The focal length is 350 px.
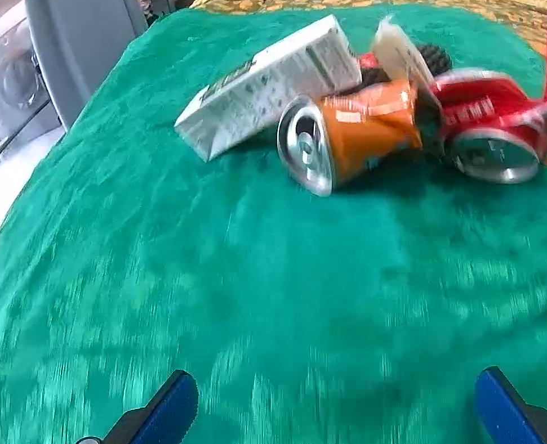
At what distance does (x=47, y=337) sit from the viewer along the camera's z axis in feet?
0.527

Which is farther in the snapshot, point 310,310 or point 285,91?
point 285,91

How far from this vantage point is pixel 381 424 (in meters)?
0.102

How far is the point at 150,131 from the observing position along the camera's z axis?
30.4cm

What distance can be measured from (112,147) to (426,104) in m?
0.270

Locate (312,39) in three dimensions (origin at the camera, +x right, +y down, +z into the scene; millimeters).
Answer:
(17, -106, 179)

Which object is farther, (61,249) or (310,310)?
(61,249)

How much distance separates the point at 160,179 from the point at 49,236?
10.1 cm

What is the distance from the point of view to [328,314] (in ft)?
0.458

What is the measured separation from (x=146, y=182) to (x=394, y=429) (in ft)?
0.733

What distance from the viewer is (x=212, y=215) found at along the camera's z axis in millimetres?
200

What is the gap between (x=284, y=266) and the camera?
6.43 inches

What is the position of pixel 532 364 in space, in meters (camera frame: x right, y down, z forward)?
(0.103, 0.055, 0.101)

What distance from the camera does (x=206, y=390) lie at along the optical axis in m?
0.125

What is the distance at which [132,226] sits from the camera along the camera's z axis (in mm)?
210

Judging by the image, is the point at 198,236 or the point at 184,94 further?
the point at 184,94

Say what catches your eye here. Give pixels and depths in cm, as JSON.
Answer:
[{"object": "pale cup", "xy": [397, 46], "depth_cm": 19.4}, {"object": "white carton", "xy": [270, 86], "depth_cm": 20.0}, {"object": "green blanket", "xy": [281, 297], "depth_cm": 15.1}, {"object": "orange can", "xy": [351, 137], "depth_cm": 16.3}, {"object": "crushed red can", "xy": [493, 126], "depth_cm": 15.0}]

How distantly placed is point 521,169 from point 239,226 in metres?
0.167
